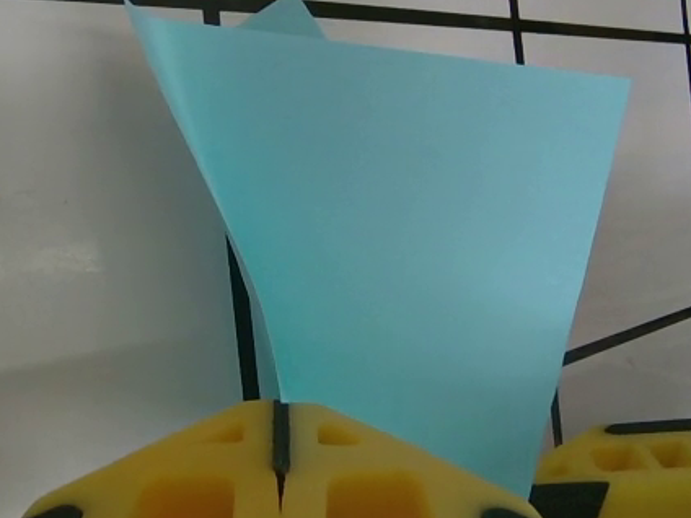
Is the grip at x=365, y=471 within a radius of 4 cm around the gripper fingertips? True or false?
true
